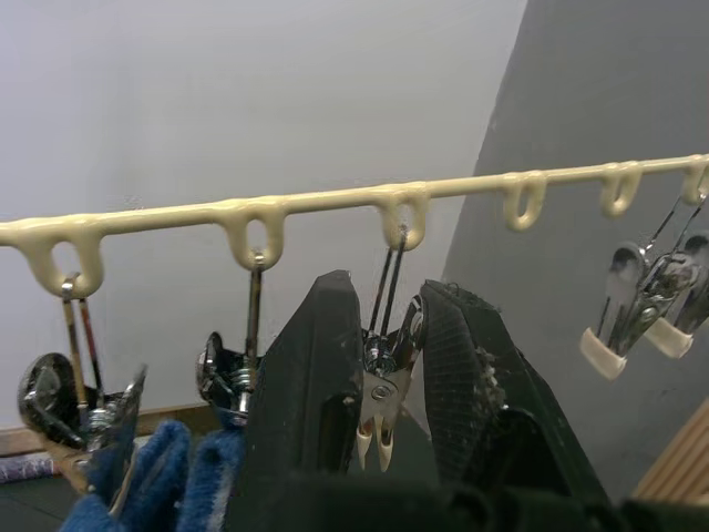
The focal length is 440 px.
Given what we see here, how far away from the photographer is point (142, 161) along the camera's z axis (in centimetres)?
71.1

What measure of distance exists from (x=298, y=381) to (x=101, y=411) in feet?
0.287

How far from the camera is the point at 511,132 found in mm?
884

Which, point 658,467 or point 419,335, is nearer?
point 419,335

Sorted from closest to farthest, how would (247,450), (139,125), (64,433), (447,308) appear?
(247,450)
(447,308)
(64,433)
(139,125)

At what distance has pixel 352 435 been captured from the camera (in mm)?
64

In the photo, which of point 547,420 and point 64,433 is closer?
point 547,420

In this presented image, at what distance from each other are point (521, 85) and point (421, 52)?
208mm

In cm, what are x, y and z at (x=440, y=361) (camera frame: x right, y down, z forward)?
(1.6, 1.8, 8.3)

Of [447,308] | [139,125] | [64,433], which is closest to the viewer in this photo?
[447,308]

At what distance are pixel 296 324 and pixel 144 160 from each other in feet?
2.426

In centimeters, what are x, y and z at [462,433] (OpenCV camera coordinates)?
(1.7, 2.7, 7.0)

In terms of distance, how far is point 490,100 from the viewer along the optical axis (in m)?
0.908

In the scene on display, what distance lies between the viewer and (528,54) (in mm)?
815

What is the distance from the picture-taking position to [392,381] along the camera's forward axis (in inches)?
4.54

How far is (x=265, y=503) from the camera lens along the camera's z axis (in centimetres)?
5.2

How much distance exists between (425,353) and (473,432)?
0.026 meters

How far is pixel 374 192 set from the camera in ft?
0.394

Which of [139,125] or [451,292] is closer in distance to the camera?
[451,292]

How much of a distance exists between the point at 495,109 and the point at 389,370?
905 mm

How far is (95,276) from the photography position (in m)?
0.109

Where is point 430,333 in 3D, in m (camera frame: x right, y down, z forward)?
(0.016, 0.014, 0.091)

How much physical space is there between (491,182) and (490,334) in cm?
7.7
